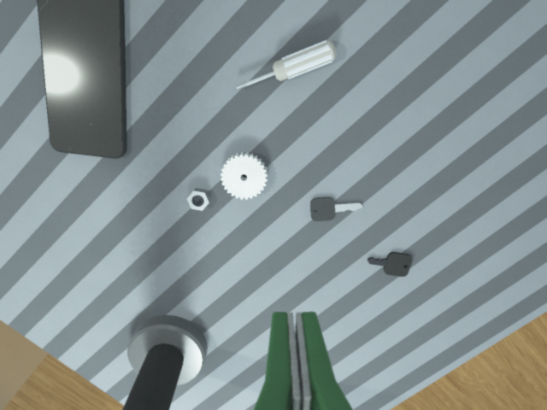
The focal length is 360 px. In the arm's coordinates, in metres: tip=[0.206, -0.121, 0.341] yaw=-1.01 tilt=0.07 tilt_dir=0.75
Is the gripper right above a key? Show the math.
Key: at (329, 208)
Going straight down, the gripper lands at: (280, 154)
Gap right in the picture ≈ 0.051 m
Gap up in the picture ≈ -0.057 m
Picture right, in the arm's axes = (cos(yaw), sin(yaw)) = (cos(-1.01), sin(-1.01)) = (0.532, -0.847)
Picture up, in the arm's axes = (-sin(yaw), cos(yaw)) = (0.847, 0.532)
Move = gap right × picture right + gap up × picture up = 0.051 × (0.532, -0.847) + (-0.057) × (0.847, 0.532) = (-0.021, -0.074) m
Target = tip + move = (0.206, -0.121) + (-0.021, -0.074) = (0.185, -0.195) m
Distance to move = √((-0.021)² + (-0.074)²) = 0.077 m
Lined up (within 0.02 m)? 0.077 ≥ 0.02, so no
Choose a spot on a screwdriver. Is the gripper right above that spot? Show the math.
Screwdriver: at (299, 62)
Going straight down, the gripper lands at: (280, 154)
Gap right in the picture ≈ 0.015 m
Gap up in the picture ≈ 0.083 m
Picture right, in the arm's axes = (cos(yaw), sin(yaw)) = (cos(-1.01), sin(-1.01)) = (0.532, -0.847)
Picture up, in the arm's axes = (-sin(yaw), cos(yaw)) = (0.847, 0.532)
Move = gap right × picture right + gap up × picture up = 0.015 × (0.532, -0.847) + 0.083 × (0.847, 0.532) = (0.078, 0.031) m
Target = tip + move = (0.206, -0.121) + (0.078, 0.031) = (0.284, -0.090) m
Distance to move = √(0.078² + 0.031²) = 0.084 m
Lined up (within 0.02 m)? 0.084 ≥ 0.02, so no
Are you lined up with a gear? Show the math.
Gear: at (244, 167)
Going straight down, the gripper lands at: (280, 154)
Gap right in the picture ≈ -0.035 m
Gap up in the picture ≈ -0.011 m
Picture right, in the arm's axes = (cos(yaw), sin(yaw)) = (cos(-1.01), sin(-1.01)) = (0.532, -0.847)
Picture up, in the arm's axes = (-sin(yaw), cos(yaw)) = (0.847, 0.532)
Move = gap right × picture right + gap up × picture up = -0.035 × (0.532, -0.847) + (-0.011) × (0.847, 0.532) = (-0.028, 0.024) m
Target = tip + move = (0.206, -0.121) + (-0.028, 0.024) = (0.178, -0.097) m
Distance to move = √((-0.028)² + 0.024²) = 0.037 m
Lined up (within 0.02 m)? 0.037 ≥ 0.02, so no
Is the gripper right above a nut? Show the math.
Nut: at (196, 204)
Going straight down, the gripper lands at: (280, 154)
Gap right in the picture ≈ -0.085 m
Gap up in the picture ≈ -0.051 m
Picture right, in the arm's axes = (cos(yaw), sin(yaw)) = (cos(-1.01), sin(-1.01)) = (0.532, -0.847)
Picture up, in the arm's axes = (-sin(yaw), cos(yaw)) = (0.847, 0.532)
Move = gap right × picture right + gap up × picture up = -0.085 × (0.532, -0.847) + (-0.051) × (0.847, 0.532) = (-0.088, 0.045) m
Target = tip + move = (0.206, -0.121) + (-0.088, 0.045) = (0.118, -0.076) m
Distance to move = √((-0.088)² + 0.045²) = 0.099 m
Lined up (within 0.02 m)? 0.099 ≥ 0.02, so no
